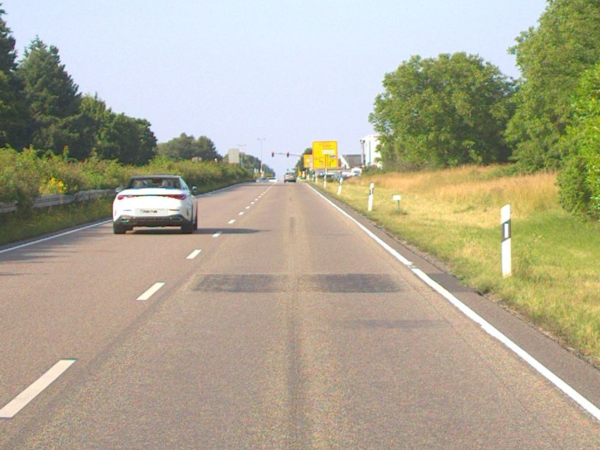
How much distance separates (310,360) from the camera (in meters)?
17.5

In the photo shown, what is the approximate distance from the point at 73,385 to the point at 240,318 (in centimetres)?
686

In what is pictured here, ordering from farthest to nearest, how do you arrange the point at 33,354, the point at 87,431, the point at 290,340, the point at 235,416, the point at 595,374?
the point at 290,340, the point at 33,354, the point at 595,374, the point at 235,416, the point at 87,431

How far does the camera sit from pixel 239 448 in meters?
11.8

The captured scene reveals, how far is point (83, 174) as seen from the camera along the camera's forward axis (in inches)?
2484

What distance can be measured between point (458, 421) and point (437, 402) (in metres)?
1.09

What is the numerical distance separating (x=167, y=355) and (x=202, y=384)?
241 centimetres

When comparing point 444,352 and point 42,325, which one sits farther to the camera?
point 42,325

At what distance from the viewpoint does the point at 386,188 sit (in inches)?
3133

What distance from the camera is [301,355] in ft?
58.4

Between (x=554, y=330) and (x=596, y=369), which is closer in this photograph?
(x=596, y=369)

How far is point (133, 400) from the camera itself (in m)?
14.4

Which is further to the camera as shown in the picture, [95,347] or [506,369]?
[95,347]

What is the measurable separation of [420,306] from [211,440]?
11868mm

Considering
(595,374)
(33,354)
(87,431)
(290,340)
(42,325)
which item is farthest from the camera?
(42,325)

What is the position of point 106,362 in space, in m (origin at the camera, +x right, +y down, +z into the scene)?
(-1.52, 1.06, 17.04)

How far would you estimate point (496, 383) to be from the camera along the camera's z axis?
15642mm

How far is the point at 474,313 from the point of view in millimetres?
22896

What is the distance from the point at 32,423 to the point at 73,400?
1296mm

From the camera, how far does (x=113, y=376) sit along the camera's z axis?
52.0 feet

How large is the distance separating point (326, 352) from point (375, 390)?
2924mm

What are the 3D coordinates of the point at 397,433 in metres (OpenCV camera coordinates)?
(0.56, 1.19, 12.53)

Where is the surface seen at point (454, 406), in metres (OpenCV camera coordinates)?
(1.01, 1.17, 14.15)
